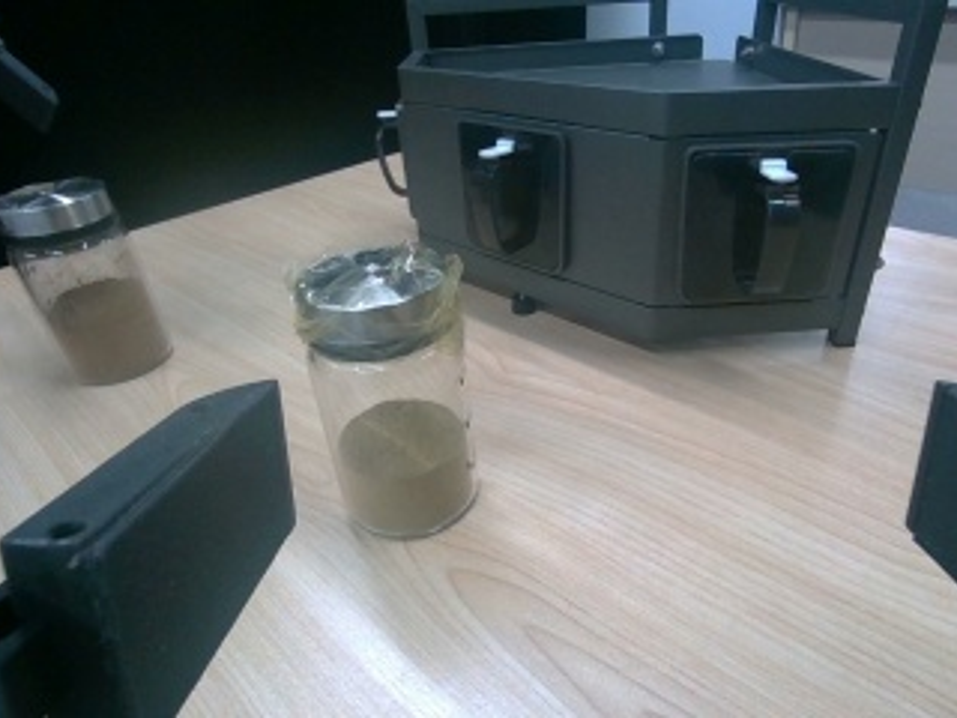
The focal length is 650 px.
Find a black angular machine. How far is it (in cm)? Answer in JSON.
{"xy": [656, 180], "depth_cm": 34.0}
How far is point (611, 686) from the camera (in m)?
0.225
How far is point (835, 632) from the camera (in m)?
0.238
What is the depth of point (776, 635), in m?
0.239
